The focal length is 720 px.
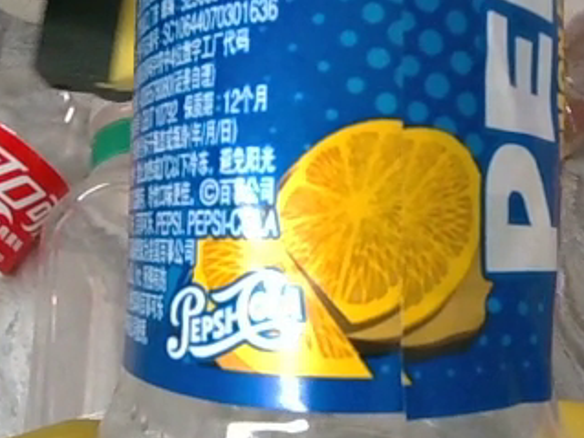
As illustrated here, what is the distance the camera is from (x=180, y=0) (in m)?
0.073

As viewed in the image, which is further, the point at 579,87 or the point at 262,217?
the point at 579,87

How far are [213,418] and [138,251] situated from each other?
0.020 meters

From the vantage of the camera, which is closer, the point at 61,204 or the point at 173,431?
the point at 173,431

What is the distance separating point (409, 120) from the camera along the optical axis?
66 mm

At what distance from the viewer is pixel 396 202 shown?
66mm

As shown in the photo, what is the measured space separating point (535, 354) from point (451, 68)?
3.1 centimetres

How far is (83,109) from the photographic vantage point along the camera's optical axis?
365 millimetres

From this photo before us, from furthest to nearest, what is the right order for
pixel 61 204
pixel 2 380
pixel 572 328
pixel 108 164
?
pixel 61 204 → pixel 2 380 → pixel 108 164 → pixel 572 328

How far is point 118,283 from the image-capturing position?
301mm

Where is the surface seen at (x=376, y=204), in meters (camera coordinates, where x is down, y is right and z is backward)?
(-0.001, 0.008, -0.066)

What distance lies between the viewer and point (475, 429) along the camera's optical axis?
0.069 meters

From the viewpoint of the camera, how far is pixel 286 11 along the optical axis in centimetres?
6.6

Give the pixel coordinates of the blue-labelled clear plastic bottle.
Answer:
[346,103]

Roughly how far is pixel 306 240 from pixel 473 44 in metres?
0.025

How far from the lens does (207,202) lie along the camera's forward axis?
2.76 inches

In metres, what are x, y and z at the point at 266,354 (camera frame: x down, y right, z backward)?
(0.013, -0.002, -0.068)
